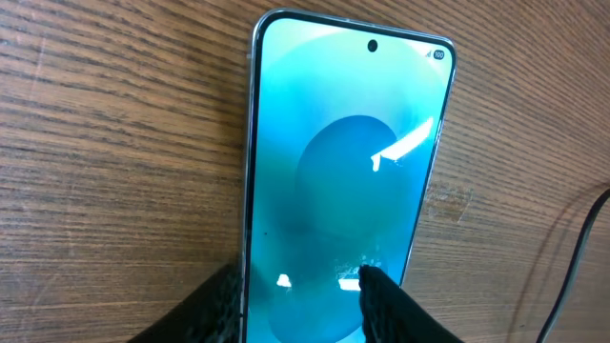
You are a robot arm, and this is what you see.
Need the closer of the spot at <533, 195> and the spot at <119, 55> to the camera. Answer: The spot at <119, 55>.
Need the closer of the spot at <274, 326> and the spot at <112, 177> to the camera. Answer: The spot at <112, 177>.
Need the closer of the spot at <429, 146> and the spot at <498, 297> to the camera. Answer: The spot at <429, 146>.
